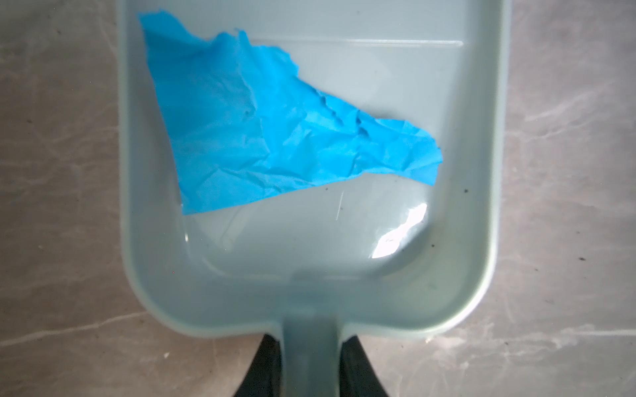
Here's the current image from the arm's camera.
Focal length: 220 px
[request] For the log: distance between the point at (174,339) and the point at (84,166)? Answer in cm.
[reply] about 8.1 centimeters
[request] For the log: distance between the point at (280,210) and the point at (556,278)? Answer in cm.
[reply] about 12.6 centimeters
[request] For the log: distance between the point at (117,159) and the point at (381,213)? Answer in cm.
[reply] about 11.1 centimeters
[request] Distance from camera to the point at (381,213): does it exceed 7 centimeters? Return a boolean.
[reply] true
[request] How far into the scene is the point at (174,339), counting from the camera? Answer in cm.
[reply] about 10.4 centimeters
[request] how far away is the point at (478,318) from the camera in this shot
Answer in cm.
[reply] about 10.3 centimeters
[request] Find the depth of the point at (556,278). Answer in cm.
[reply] about 10.0 centimeters
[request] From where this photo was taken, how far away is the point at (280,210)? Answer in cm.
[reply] about 9.2 centimeters
